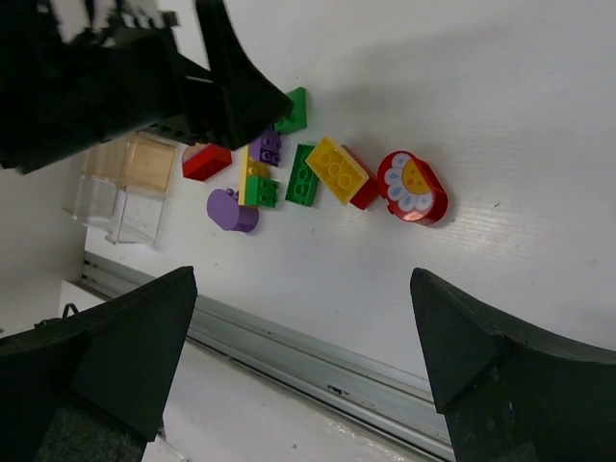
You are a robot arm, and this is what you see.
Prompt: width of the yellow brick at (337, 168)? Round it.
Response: ~3 centimeters.

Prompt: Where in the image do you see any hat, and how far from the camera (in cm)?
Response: I don't see any hat in this image.

